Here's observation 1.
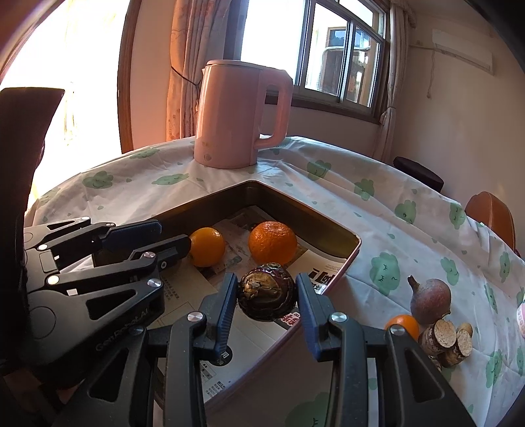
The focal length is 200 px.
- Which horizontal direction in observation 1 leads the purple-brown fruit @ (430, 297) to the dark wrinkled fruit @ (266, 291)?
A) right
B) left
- B)
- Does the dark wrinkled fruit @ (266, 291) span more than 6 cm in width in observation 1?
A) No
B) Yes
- A)
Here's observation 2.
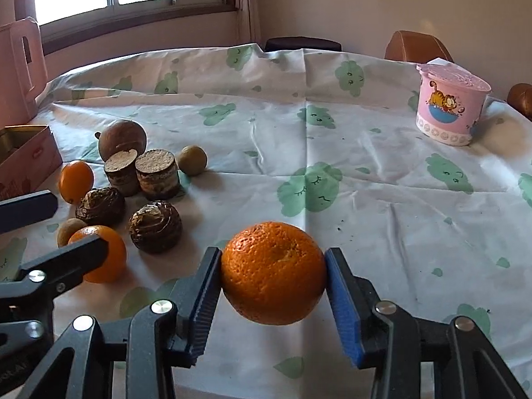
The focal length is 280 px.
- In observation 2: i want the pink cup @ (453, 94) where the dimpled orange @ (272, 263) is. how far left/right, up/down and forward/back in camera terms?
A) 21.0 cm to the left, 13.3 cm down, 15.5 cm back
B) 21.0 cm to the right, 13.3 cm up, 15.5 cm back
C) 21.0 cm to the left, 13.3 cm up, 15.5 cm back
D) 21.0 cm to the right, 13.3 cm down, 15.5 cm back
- A)
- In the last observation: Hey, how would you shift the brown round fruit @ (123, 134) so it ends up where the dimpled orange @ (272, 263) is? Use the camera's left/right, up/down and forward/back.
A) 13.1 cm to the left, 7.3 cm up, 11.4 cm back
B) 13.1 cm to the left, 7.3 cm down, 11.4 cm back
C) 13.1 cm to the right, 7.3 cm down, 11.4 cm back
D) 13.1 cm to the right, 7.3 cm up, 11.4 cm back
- C)
